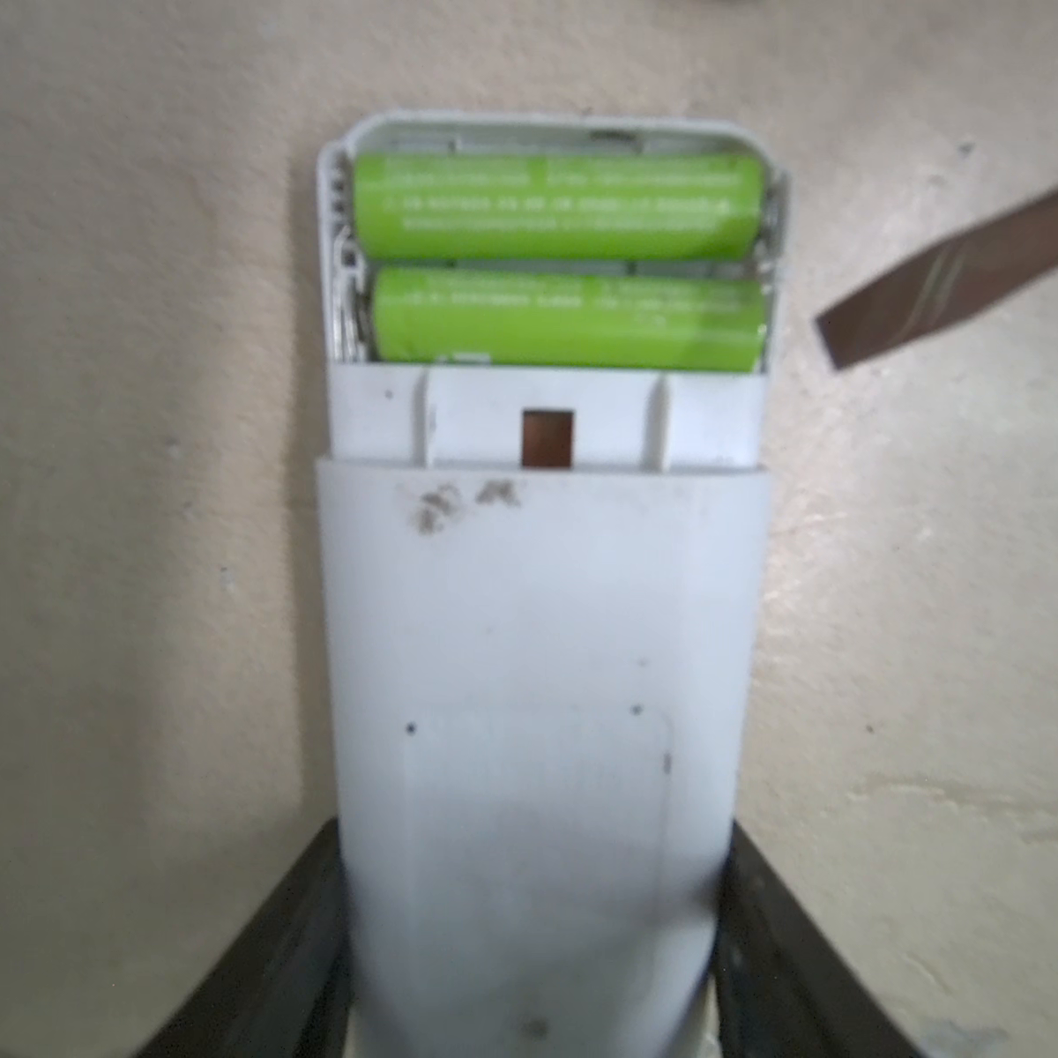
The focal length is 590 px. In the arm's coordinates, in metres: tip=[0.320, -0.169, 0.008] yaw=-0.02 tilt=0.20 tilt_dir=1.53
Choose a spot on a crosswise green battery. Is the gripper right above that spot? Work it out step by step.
Crosswise green battery: pixel (445, 314)
Spot straight below the gripper: (522, 853)
Gap right in the image ~ -0.009 m
Gap up in the image ~ 0.076 m
Image right, in the arm's axes = (cos(yaw), sin(yaw)) = (cos(-0.02), sin(-0.02)) = (1.000, -0.020)
Image up, in the arm's axes = (-sin(yaw), cos(yaw)) = (0.020, 1.000)
Move = gap right * image right + gap up * image up = -0.009 * (1.000, -0.020) + 0.076 * (0.020, 1.000) = (-0.007, 0.076) m
Target = tip + move = (0.320, -0.169) + (-0.007, 0.076) = (0.313, -0.093) m
Distance to move = sqrt((-0.007)**2 + 0.076**2) = 0.076 m
Lined up (within 0.02 m)? 0.076 >= 0.02, so no
